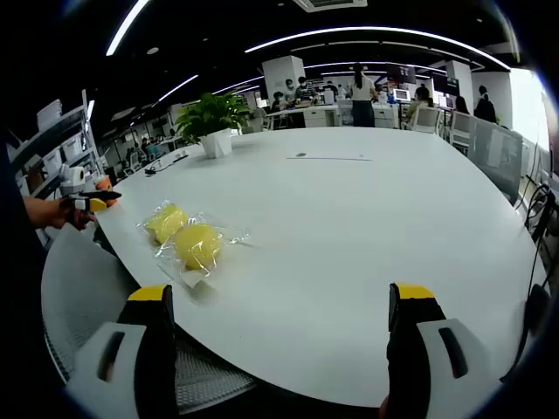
Looking at this photo, is point 308,181 or point 272,84 farther from where the picture was taken?
point 272,84

which of point 304,114 and point 189,307 does the camera see from farther away
point 304,114

What's the depth to point 314,319? No need to be exact. Spell it out.
one hundred sixty-six millimetres

